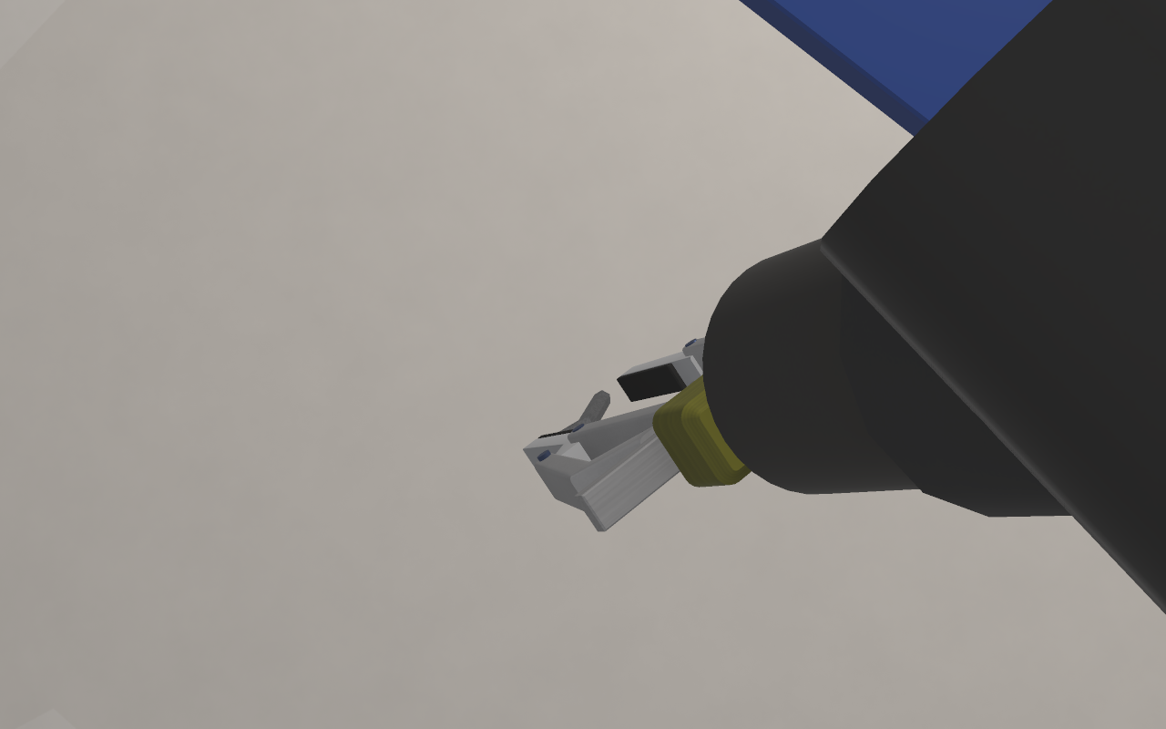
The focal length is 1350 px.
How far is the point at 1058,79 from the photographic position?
0.614 ft

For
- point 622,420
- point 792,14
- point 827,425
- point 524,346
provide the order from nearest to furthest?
point 827,425, point 622,420, point 792,14, point 524,346

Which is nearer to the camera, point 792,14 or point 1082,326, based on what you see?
point 1082,326

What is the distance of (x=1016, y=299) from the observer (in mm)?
201

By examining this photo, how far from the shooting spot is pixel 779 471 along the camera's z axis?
0.337 metres

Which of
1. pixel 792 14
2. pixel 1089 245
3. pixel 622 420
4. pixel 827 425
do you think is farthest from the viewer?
pixel 792 14

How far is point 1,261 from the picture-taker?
143.0 cm

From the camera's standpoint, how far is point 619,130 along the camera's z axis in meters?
1.452

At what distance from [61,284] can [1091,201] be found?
4.546ft

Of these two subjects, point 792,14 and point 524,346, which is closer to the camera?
point 792,14

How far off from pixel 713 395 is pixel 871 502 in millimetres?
1090

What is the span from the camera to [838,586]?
1.377m

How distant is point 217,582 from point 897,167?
1.272m

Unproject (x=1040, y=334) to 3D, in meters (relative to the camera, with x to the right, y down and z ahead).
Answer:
(0.068, -0.004, 0.201)

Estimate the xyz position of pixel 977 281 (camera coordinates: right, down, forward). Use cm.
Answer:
(5.9, -1.3, 20.3)

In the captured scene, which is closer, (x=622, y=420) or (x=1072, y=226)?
(x=1072, y=226)

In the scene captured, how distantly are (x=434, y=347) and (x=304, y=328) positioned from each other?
0.451 feet

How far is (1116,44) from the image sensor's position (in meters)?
0.184

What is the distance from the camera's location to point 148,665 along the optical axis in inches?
53.73

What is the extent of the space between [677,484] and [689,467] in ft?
3.411

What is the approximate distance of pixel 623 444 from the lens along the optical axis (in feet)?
1.245

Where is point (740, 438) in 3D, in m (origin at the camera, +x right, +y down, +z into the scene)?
(0.039, 0.019, 0.338)

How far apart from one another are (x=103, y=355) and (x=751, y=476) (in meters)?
0.686
